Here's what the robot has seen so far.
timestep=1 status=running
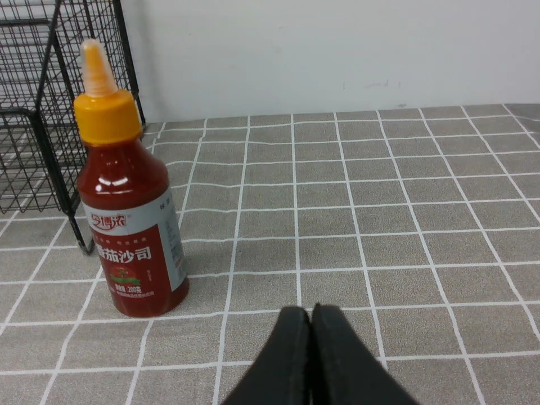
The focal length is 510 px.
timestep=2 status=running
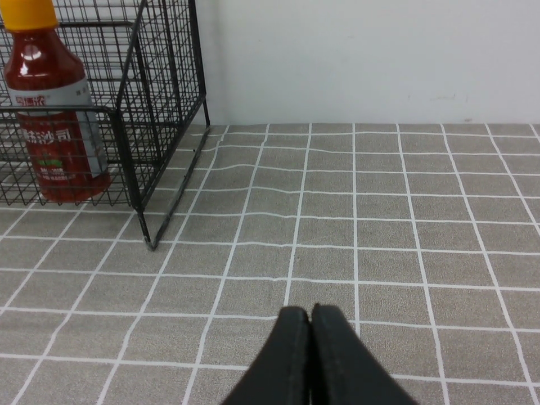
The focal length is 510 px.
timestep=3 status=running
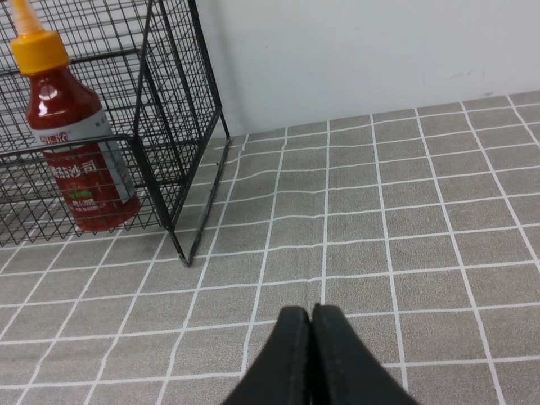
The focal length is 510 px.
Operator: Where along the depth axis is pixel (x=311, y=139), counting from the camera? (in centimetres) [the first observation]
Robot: 54.6 centimetres.
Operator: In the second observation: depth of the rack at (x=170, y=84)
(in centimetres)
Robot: 50.7 centimetres.
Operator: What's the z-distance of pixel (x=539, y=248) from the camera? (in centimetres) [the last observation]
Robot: 36.7 centimetres.
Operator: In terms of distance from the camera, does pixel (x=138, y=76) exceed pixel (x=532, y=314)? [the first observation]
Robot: Yes.
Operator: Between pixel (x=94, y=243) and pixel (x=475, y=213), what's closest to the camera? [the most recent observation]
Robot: Pixel (x=475, y=213).
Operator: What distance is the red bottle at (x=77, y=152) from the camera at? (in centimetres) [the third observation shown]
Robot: 38.2 centimetres.
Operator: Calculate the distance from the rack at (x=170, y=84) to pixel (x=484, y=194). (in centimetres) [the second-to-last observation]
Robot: 31.7 centimetres.
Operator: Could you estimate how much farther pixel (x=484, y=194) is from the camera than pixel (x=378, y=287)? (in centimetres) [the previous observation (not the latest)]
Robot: 9.7 centimetres.
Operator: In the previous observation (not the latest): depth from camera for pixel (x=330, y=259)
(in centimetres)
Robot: 39.6 centimetres.
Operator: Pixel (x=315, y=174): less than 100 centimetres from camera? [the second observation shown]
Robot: Yes.
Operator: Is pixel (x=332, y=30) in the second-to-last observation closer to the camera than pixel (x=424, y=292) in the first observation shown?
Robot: No.
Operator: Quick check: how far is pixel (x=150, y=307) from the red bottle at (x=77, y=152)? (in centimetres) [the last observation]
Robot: 12.8 centimetres.
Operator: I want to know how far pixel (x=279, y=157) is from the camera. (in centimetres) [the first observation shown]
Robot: 51.7 centimetres.
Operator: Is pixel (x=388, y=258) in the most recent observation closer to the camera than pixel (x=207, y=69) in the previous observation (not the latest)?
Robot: Yes.
